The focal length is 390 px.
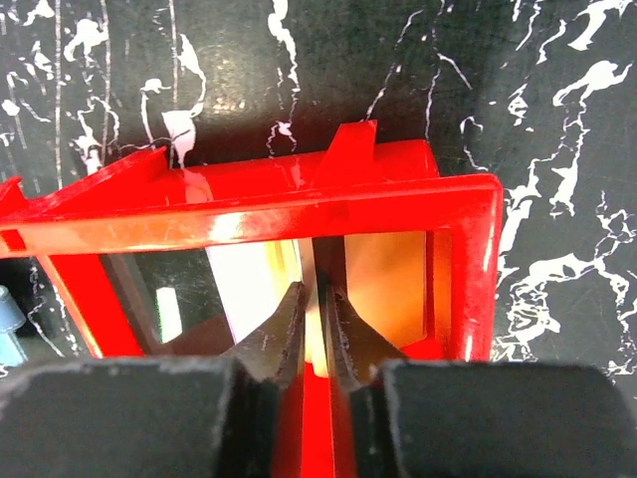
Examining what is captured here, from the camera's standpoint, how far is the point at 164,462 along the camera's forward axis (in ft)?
0.102

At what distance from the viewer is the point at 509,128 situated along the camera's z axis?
14.5 centimetres

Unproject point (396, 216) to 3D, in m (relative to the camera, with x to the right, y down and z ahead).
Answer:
(0.016, -0.006, 0.085)

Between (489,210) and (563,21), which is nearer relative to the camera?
(489,210)

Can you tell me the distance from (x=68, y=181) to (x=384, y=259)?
0.155 m

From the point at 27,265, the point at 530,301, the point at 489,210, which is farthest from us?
the point at 27,265

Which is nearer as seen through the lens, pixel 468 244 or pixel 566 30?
pixel 468 244

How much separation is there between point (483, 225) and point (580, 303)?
0.128 metres

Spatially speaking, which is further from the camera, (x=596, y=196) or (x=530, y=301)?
(x=530, y=301)

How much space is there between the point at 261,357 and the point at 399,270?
9.0 cm

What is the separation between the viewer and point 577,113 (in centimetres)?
13.9

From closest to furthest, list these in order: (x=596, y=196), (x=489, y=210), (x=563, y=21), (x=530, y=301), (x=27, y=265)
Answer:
(x=489, y=210) → (x=563, y=21) → (x=596, y=196) → (x=530, y=301) → (x=27, y=265)

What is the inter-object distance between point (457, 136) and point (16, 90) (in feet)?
0.615

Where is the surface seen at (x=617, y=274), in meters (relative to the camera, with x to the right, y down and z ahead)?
(0.128, 0.013, 0.167)

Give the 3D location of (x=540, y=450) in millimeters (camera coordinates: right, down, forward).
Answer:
(17, 16, 30)

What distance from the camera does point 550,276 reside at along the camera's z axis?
0.172 metres

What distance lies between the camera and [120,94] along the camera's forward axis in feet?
0.529

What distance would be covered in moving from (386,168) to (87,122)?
136 millimetres

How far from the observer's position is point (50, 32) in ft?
0.504

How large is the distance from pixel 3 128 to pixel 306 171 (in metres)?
0.149

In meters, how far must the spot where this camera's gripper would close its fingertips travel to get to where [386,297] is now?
0.032

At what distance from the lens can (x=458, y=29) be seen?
13.3 centimetres

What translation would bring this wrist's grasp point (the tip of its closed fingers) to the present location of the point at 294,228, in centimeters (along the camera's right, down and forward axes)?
(-0.5, -2.3, -5.9)

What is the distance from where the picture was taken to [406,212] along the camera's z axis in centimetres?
8.4

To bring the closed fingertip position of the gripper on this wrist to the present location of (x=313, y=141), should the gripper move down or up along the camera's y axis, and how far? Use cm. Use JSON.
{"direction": "up", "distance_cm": 6.1}

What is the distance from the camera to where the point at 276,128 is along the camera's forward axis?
159 mm

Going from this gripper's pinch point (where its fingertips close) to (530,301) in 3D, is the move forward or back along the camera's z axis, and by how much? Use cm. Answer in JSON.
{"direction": "forward", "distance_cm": 3.1}
